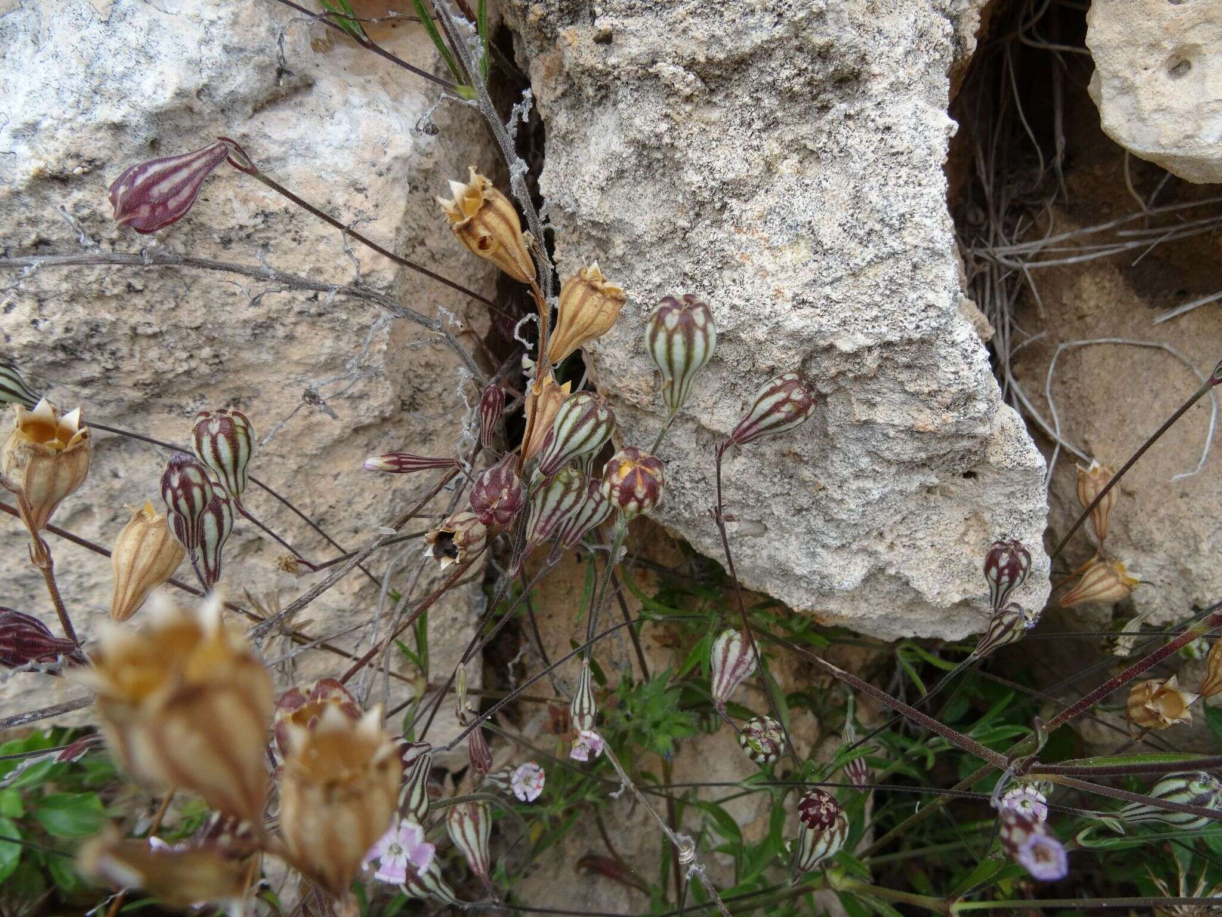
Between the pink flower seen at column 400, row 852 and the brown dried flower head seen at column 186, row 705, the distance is 5.8 cm.
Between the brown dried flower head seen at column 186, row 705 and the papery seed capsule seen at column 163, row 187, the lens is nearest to the brown dried flower head.
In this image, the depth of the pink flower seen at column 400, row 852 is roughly 12.3 cm.
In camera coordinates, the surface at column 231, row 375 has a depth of 14.0 cm.
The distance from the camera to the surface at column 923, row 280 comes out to 12.1 cm.
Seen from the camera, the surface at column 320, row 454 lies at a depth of 14.8 cm.
